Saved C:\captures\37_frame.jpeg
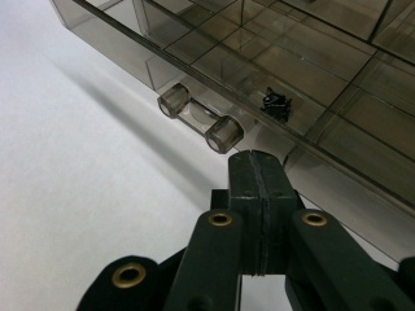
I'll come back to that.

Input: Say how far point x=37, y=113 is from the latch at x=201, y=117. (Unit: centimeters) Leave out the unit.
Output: 12.6
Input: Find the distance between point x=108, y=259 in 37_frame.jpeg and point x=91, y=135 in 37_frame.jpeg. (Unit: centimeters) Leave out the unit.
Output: 7.6
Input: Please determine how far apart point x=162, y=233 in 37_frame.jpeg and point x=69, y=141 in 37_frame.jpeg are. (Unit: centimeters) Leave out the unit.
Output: 8.2
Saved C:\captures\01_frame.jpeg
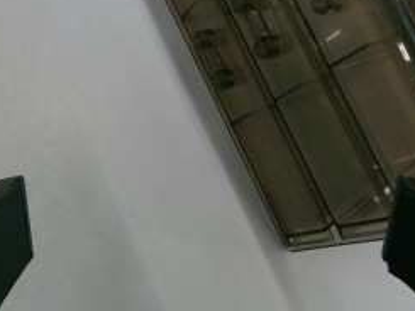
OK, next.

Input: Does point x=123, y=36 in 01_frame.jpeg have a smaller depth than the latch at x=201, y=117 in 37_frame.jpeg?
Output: No
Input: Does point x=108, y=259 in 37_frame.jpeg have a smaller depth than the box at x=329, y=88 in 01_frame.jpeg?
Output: Yes
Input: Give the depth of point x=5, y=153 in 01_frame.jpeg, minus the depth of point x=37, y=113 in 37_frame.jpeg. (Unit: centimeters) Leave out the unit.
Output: -3.9
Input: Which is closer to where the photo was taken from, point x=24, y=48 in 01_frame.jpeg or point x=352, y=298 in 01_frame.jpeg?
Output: point x=24, y=48 in 01_frame.jpeg
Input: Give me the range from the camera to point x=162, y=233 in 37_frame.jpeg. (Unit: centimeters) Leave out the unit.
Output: 14.0
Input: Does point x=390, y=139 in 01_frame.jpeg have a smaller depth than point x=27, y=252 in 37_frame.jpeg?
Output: No
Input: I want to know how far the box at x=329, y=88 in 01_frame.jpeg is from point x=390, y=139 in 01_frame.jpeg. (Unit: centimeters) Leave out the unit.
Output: 3.4
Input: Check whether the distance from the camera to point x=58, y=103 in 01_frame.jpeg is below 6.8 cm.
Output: No
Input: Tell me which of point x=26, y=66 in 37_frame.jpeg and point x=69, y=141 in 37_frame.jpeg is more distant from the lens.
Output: point x=26, y=66 in 37_frame.jpeg
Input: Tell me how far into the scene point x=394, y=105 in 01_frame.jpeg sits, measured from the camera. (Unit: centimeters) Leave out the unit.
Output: 15.6
